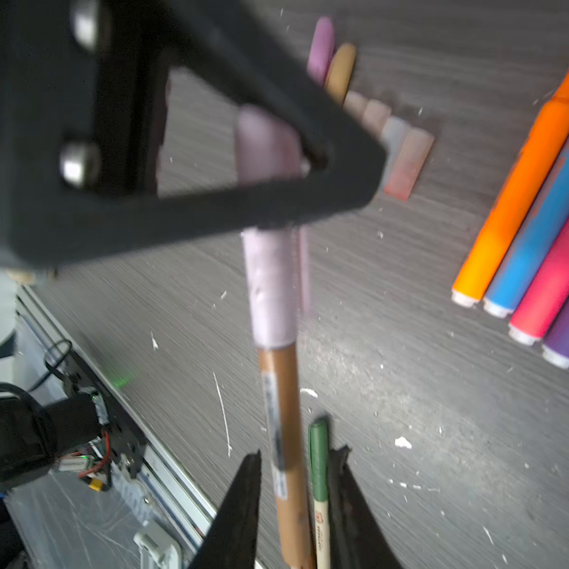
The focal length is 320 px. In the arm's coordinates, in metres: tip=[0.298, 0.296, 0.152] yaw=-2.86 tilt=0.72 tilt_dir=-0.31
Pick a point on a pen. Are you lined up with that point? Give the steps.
Pen: pixel (279, 394)
Where the gripper would land, going straight down: (296, 467)
Error right in the image ~ -0.003 m
Error up in the image ~ 0.022 m
Image right, in the arm's axes = (cos(yaw), sin(yaw)) = (cos(-2.86), sin(-2.86)) = (-0.961, -0.278)
Image up, in the arm's axes = (-sin(yaw), cos(yaw)) = (0.278, -0.961)
Move = error right * image right + error up * image up = -0.003 * (-0.961, -0.278) + 0.022 * (0.278, -0.961) = (0.009, -0.020) m
Target = tip + move = (0.298, 0.296) + (0.009, -0.020) = (0.307, 0.276) m
Distance to move = sqrt(0.009**2 + (-0.020)**2) = 0.022 m
Lined up (within 0.02 m)? 0.022 >= 0.02, so no
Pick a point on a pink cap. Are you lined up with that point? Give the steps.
Pink cap: pixel (269, 286)
Where the gripper would land, going straight down: (296, 467)
Error right in the image ~ -0.002 m
Error up in the image ~ 0.052 m
Image right, in the arm's axes = (cos(yaw), sin(yaw)) = (cos(-2.86), sin(-2.86)) = (-0.961, -0.278)
Image up, in the arm's axes = (-sin(yaw), cos(yaw)) = (0.278, -0.961)
Move = error right * image right + error up * image up = -0.002 * (-0.961, -0.278) + 0.052 * (0.278, -0.961) = (0.016, -0.049) m
Target = tip + move = (0.298, 0.296) + (0.016, -0.049) = (0.314, 0.247) m
Distance to move = sqrt(0.016**2 + (-0.049)**2) = 0.052 m
Lined up (within 0.02 m)? 0.052 >= 0.02, so no
